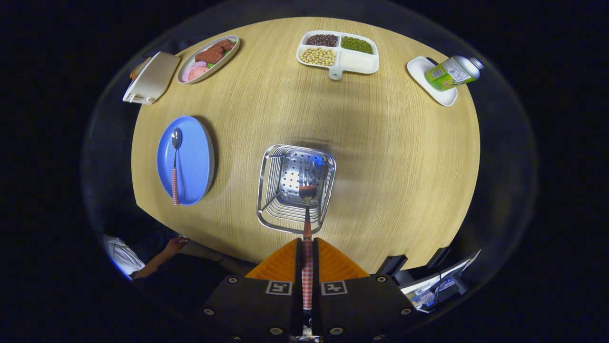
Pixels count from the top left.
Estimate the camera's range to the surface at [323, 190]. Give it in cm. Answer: Roughly 24.1 cm from the viewpoint.
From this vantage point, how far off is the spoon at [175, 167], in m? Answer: Looks like 0.264 m.
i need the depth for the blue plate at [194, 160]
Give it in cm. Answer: About 26.1 cm from the camera.
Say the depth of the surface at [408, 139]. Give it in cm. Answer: 22.3 cm.
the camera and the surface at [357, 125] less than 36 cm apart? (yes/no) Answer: Yes
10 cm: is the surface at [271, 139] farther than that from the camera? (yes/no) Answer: Yes
